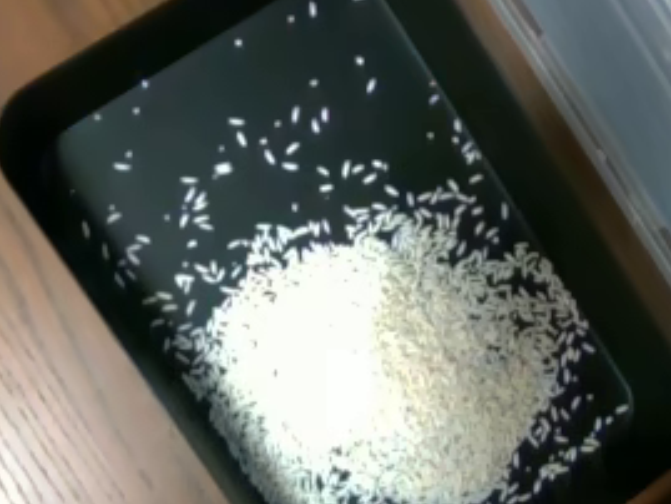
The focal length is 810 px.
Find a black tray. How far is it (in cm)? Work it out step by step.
Location: (38, 108)
Endpoints: (169, 411), (549, 158)
Size in the image = sqrt((549 - 169)^2 + (411 - 158)^2) = 457 px
True size ≈ 19.9 cm
Distance = focal length * true size / size in the image = 810 * 19.9 / 457 = 35.3 cm
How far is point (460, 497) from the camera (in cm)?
36.1
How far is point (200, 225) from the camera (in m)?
0.345
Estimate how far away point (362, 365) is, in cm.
35.5
